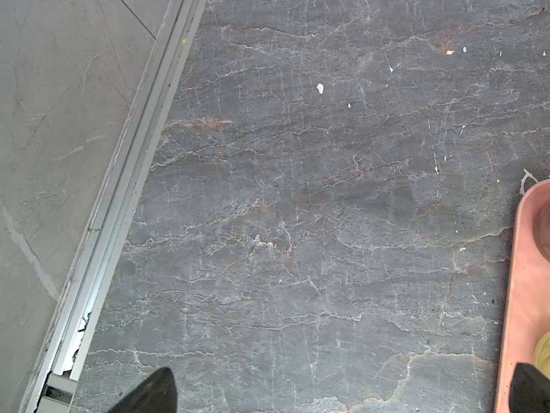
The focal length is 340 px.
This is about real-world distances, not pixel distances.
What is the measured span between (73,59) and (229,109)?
6.05 inches

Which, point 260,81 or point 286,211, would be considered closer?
point 286,211

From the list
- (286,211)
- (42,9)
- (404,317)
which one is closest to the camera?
(404,317)

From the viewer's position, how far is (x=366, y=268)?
28.3 cm

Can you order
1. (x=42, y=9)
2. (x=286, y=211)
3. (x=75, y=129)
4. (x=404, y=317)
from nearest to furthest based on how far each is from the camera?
(x=404, y=317), (x=286, y=211), (x=42, y=9), (x=75, y=129)

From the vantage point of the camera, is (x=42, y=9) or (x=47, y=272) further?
(x=47, y=272)

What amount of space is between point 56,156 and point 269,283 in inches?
9.58

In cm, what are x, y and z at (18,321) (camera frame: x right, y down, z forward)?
(-23.7, 10.2, 38.7)

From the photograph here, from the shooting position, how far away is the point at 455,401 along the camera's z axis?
9.57 inches

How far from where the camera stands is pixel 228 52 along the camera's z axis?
36.8 centimetres

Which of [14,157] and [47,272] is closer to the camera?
[14,157]

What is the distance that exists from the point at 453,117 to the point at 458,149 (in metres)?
0.03

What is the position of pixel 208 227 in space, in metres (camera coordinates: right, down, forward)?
(-0.057, 0.017, 0.334)

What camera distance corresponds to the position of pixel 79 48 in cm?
37.4

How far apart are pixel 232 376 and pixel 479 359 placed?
0.20 meters

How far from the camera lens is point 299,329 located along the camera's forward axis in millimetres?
290

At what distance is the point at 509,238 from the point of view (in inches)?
9.91

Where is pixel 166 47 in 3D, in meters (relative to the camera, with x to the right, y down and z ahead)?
(-0.125, -0.179, 0.440)

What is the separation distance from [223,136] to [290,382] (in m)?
0.22

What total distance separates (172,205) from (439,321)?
26.0 centimetres

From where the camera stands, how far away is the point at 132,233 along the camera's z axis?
0.36 m

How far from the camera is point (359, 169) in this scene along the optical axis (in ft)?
0.99

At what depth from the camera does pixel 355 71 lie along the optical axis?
0.32 meters
